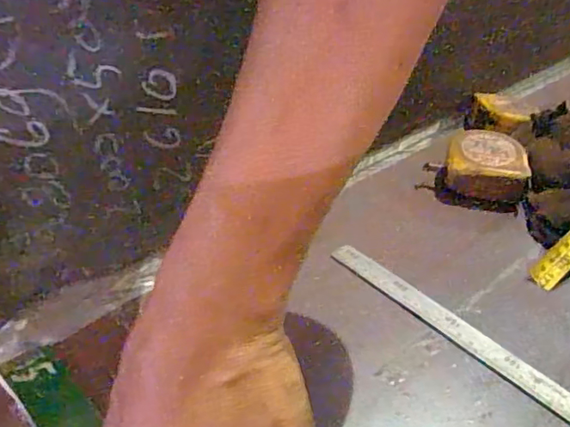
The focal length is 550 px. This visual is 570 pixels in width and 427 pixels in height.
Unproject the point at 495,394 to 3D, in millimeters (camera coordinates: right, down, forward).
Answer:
(141, 122, 344)

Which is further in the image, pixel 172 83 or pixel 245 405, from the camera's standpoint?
pixel 172 83

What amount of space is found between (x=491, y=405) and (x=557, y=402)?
43 millimetres

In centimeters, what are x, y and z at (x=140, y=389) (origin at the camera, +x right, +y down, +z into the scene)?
(-6.3, 7.8, 24.7)

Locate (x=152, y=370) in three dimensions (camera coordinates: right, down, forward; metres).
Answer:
(-0.057, 0.070, 0.246)

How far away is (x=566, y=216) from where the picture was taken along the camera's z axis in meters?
0.450

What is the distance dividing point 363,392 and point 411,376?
0.034 metres

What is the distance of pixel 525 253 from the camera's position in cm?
43.5

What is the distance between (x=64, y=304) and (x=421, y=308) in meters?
0.253

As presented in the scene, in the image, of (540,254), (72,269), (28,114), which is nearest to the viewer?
(28,114)

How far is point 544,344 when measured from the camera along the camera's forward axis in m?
0.374

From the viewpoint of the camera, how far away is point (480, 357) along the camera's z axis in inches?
14.19

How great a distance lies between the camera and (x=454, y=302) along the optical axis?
1.320 feet

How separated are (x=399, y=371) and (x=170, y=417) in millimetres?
173

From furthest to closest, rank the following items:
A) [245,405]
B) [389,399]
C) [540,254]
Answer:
[540,254], [389,399], [245,405]

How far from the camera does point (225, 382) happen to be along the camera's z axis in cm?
24.1

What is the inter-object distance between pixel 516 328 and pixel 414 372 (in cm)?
9.1

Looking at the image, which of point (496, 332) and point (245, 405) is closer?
point (245, 405)

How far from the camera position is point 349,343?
1.232 feet

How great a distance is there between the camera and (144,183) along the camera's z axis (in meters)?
0.381

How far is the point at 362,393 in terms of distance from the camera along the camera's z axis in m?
0.353

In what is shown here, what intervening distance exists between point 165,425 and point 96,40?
0.205 meters

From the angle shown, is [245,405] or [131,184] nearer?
[245,405]
